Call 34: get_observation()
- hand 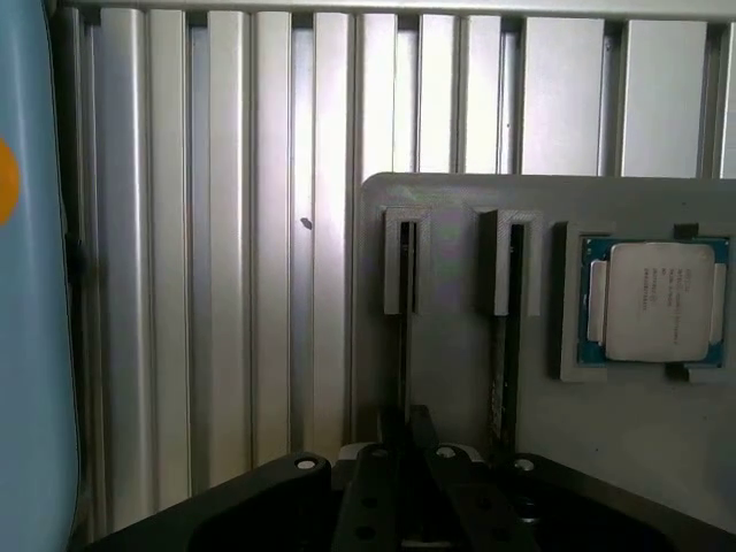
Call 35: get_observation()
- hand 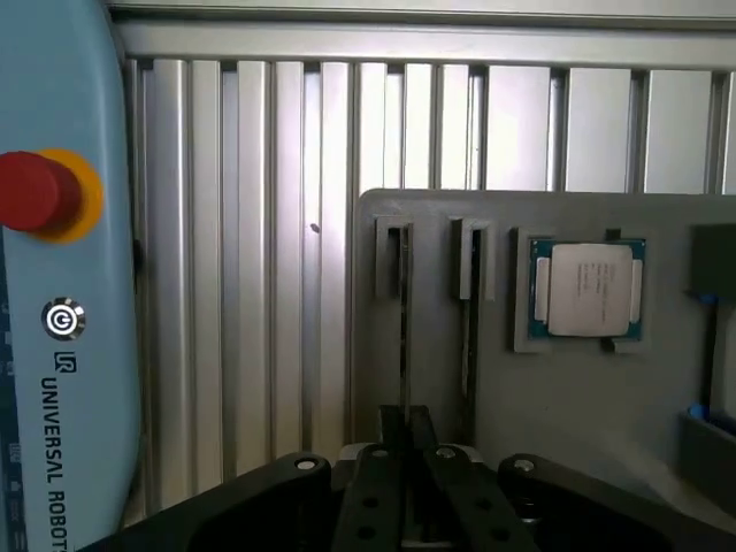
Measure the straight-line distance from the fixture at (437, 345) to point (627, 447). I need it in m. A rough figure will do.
0.11
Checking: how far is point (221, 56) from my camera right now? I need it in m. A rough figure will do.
0.22
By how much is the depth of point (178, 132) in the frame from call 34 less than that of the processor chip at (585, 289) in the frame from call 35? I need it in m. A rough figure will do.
0.03
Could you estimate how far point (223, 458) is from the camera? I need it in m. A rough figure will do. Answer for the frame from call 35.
0.23
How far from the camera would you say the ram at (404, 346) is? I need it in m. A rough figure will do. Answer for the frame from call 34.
0.17
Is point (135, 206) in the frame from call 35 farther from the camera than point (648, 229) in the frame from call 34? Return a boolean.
true
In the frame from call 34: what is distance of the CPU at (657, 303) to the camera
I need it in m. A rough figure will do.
0.16
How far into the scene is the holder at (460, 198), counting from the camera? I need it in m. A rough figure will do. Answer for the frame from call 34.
0.17
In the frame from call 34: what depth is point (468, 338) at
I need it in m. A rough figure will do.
0.17
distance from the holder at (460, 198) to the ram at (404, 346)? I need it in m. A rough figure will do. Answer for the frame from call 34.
0.06
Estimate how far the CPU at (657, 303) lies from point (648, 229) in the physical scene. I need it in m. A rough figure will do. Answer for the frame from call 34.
0.03
